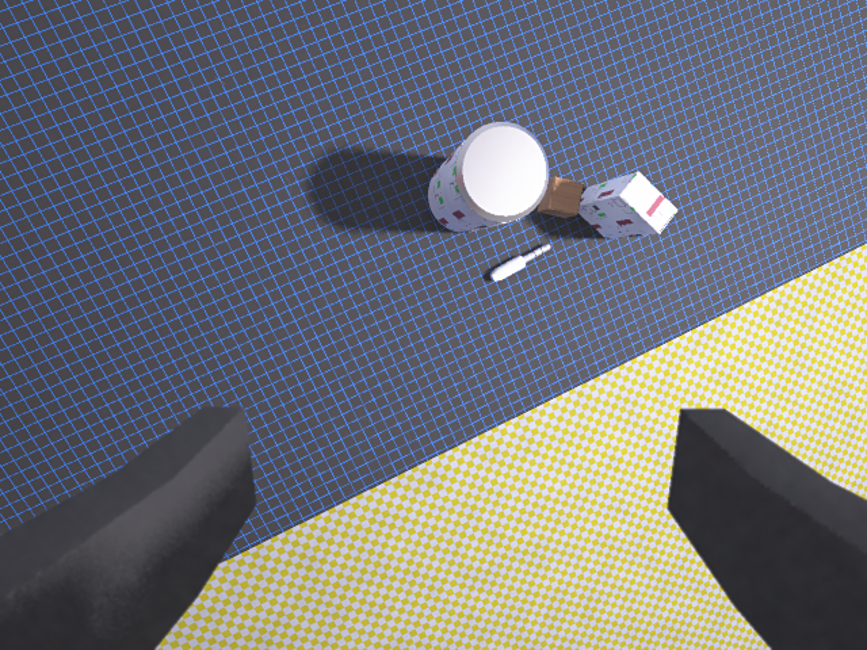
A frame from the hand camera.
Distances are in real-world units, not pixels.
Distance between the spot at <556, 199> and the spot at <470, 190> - 139 mm
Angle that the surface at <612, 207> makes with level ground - 90°
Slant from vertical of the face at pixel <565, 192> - 90°
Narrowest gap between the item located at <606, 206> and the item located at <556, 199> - 6 mm
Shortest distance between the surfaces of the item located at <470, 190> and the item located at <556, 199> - 40 mm
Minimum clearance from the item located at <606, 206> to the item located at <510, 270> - 43 mm
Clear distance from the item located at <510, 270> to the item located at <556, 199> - 28 mm
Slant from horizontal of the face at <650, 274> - 0°
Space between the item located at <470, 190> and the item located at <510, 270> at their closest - 40 mm
